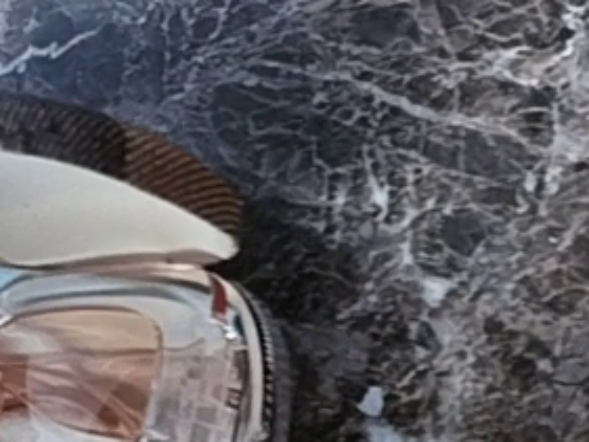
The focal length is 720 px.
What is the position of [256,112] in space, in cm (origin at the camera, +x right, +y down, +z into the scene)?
(-0.8, -2.4, 15.5)

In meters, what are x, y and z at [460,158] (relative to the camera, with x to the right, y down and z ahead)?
(0.030, -0.011, 0.128)

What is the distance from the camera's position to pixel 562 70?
0.117 m

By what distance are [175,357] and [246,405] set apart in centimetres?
1.6

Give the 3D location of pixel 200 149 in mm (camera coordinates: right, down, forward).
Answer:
(-22, -16, 164)

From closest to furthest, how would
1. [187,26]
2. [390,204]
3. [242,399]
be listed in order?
[242,399] → [390,204] → [187,26]

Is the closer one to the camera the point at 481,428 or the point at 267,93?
the point at 481,428

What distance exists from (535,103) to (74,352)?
9.5 cm

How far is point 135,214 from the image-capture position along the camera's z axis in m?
0.112

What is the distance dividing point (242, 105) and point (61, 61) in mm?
72

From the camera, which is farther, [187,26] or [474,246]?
[187,26]

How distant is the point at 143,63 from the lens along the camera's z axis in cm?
17.7

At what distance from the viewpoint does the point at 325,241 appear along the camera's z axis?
143 mm

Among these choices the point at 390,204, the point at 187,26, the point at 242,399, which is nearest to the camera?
the point at 242,399

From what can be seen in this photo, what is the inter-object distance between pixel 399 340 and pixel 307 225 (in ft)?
0.101

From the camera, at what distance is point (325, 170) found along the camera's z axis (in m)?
0.144

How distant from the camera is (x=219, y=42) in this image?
0.163 m

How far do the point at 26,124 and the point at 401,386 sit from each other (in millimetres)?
82

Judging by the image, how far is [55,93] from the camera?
0.198 m

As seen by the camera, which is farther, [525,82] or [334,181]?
[334,181]

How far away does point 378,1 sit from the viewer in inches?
5.47

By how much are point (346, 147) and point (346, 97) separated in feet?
0.034

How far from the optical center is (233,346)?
0.116 metres
